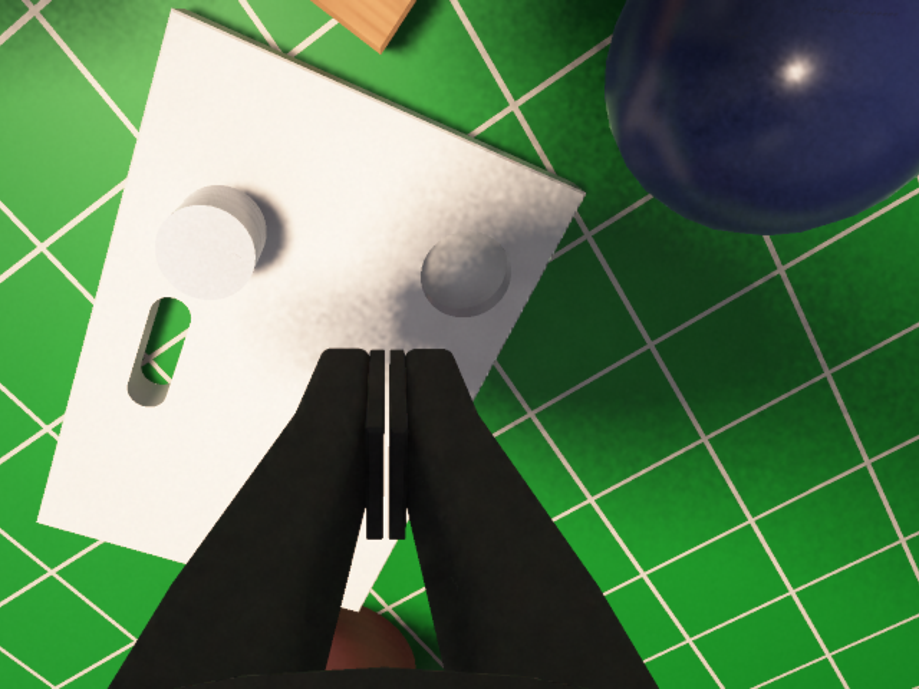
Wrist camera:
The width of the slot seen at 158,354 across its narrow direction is 0.9 centimeters.
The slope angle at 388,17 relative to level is 1°.
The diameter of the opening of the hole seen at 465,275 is 2.0 centimeters.
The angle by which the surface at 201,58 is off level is 0°.
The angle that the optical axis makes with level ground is 63°.
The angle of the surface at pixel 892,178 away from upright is 53°.
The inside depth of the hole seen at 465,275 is 0.5 centimeters.
